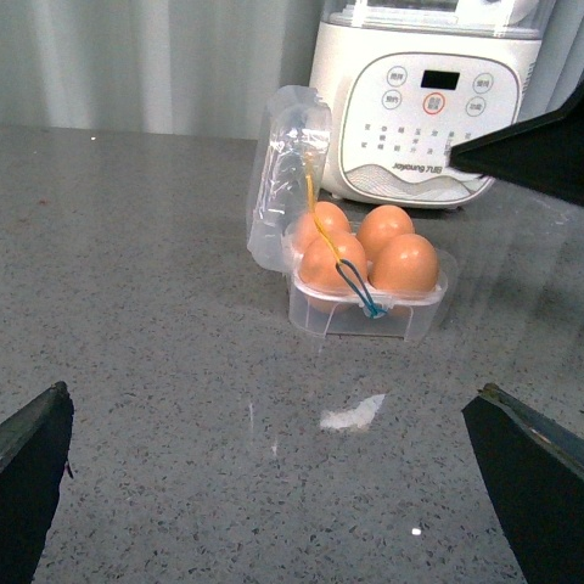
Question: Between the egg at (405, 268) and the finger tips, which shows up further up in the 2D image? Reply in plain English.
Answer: In the 2D image, the egg at (405, 268) appears further up.

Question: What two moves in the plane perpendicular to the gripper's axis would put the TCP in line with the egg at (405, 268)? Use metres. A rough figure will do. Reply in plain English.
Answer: The sideways and vertical offset from the gripper's axis to the egg at (405, 268) is 0.10 metres to the right and 0.06 metres down.

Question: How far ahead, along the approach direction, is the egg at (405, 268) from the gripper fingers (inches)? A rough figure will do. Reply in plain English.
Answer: Only counting the approach direction, the egg at (405, 268) is forward of the fingertip plane by 8 inches.

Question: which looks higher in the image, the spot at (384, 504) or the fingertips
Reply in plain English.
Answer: In the image, the fingertips appear higher than the spot at (384, 504).

